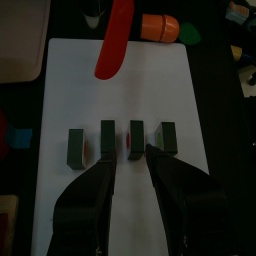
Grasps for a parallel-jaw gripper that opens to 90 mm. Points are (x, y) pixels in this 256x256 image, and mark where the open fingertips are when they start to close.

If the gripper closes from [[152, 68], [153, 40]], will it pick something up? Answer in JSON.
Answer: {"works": false, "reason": "misses"}

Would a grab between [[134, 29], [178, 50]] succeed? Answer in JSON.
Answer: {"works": false, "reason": "slips"}

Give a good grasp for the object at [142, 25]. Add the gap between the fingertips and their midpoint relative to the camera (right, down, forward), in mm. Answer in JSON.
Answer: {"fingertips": [[138, 19], [180, 40]], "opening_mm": 90, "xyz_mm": [62, -150, 305]}

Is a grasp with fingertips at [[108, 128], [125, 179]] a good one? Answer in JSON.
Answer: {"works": false, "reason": "slips"}

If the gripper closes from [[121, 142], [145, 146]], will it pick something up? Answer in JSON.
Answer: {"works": true}

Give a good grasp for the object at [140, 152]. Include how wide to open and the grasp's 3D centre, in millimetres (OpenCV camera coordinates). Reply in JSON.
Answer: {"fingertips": [[119, 142], [147, 144]], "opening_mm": 43, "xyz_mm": [9, 15, 239]}

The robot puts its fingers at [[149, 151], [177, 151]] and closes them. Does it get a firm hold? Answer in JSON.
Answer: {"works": true}

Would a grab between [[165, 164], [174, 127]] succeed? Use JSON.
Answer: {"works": true}

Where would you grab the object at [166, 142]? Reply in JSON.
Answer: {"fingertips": [[159, 116], [166, 173]]}

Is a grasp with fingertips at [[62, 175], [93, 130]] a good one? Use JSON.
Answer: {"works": true}

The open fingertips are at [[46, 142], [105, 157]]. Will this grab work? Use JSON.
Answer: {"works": false, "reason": "blocked"}

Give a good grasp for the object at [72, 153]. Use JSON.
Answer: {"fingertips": [[64, 151], [94, 152]]}

